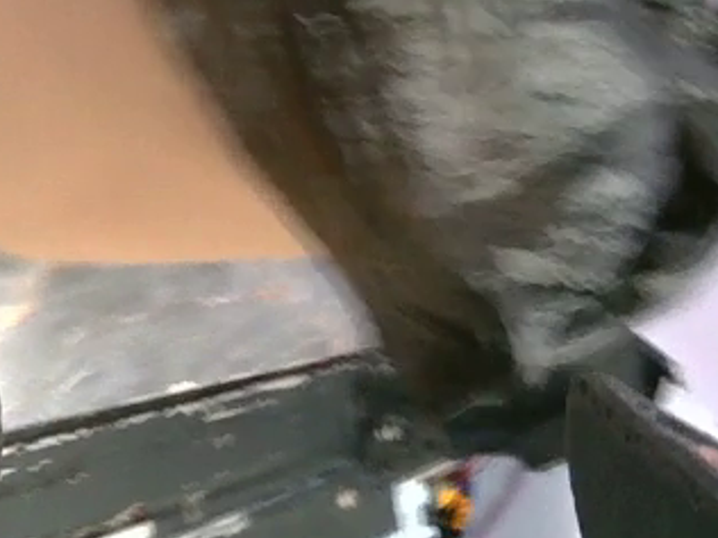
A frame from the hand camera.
[request] Let me know the depth of the spot at 348,41. Roughly is fine. Tell me briefly.
[reply] The depth of the spot at 348,41 is 18 cm.
[request] Checking: how far is the spot at 589,85 from my camera right now? Roughly is fine. Tell me briefly.
[reply] The spot at 589,85 sits 19 cm from the camera.
[request] What's the spatial distance between the spot at 287,262 and the spot at 591,128? Roughly is fine. Answer in a sentence.
[reply] Measured point to point, the spot at 287,262 and the spot at 591,128 are 37 cm apart.
[request] So how far away from us is the spot at 62,203 in this picture? Roughly is fine. Answer in a sentence.
[reply] The z-distance from the camera to the spot at 62,203 is 30 cm.
[request] distance from camera to the spot at 335,166? Roughly is fine. Answer in a sentence.
[reply] The camera sees the spot at 335,166 at a depth of 19 cm.
[request] whats closer to the camera the spot at 591,128 or the spot at 39,375
Answer in a sentence.
[reply] Of the spot at 591,128 and the spot at 39,375, the camera is closer to the spot at 591,128.
[request] What's the distance from my viewpoint to the spot at 287,262? Roughly is fine. Tell me briefly.
[reply] The spot at 287,262 is at a depth of 55 cm.
